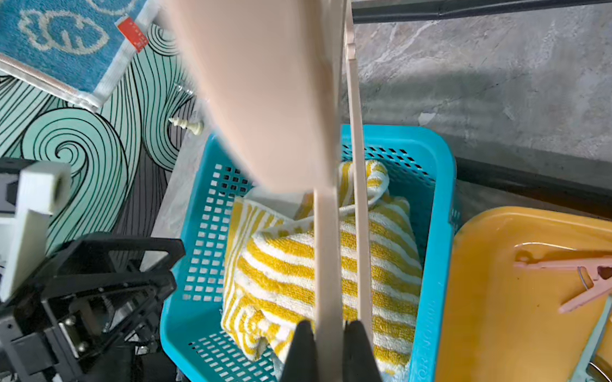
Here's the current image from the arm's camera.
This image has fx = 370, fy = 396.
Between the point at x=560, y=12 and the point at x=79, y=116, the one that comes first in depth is the point at x=560, y=12.
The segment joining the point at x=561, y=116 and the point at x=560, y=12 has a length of 93 mm.
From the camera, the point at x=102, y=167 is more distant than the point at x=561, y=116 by 465 mm.
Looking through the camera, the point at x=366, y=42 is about 462 mm away.
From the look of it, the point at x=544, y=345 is 284 mm from the camera.
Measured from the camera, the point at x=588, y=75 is 284 mm away.
